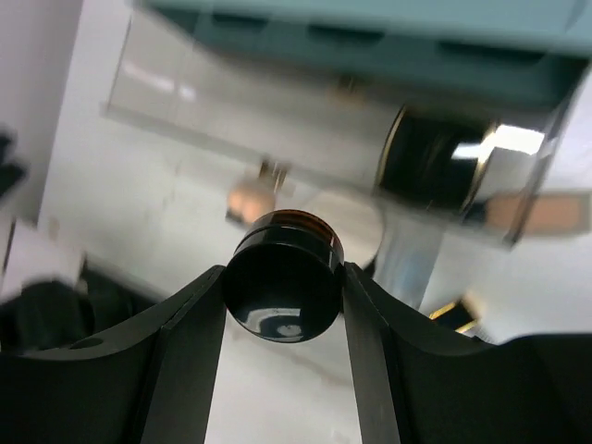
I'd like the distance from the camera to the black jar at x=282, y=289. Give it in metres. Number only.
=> 0.133
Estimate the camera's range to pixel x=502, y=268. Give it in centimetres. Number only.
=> 31.0
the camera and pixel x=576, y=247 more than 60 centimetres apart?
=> nope
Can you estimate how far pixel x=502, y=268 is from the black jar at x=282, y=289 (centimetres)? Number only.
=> 25.3
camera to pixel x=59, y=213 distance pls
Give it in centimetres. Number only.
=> 58.2
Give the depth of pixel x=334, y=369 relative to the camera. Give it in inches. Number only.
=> 14.6
